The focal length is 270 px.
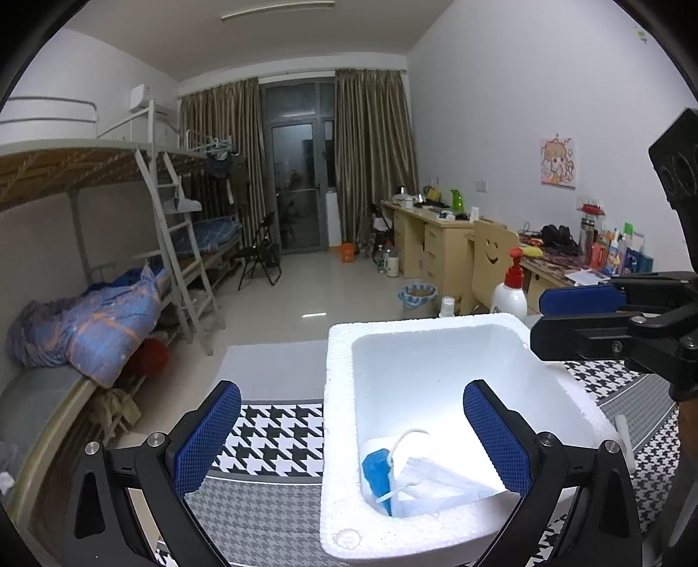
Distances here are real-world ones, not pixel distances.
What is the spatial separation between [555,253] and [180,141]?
14.765 feet

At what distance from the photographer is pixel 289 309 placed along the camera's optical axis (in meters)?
2.301

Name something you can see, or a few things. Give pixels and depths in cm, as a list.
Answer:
- white foam box (337, 419): 13.6 cm
- houndstooth mat (279, 430): 31.1 cm
- face mask (425, 481): 20.5 cm

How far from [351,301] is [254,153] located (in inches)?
99.71

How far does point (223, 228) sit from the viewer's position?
303.3cm

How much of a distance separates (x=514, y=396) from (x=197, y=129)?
171.71 inches

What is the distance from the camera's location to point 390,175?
348.7 centimetres

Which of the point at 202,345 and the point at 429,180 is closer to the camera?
the point at 202,345

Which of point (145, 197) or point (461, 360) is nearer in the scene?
point (461, 360)

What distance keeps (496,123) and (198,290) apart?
2.789 meters

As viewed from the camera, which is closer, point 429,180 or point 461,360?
point 461,360

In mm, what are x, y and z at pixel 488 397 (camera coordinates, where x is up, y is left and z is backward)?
(-37, -53, -90)

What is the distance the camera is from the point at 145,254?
1509 mm

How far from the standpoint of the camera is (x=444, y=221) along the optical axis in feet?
5.658

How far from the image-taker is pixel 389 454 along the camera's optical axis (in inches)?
6.48

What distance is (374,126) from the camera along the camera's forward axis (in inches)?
123.48

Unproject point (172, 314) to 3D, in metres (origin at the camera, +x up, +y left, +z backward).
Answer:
(-0.090, 1.474, -1.867)

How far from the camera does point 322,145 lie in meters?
3.352
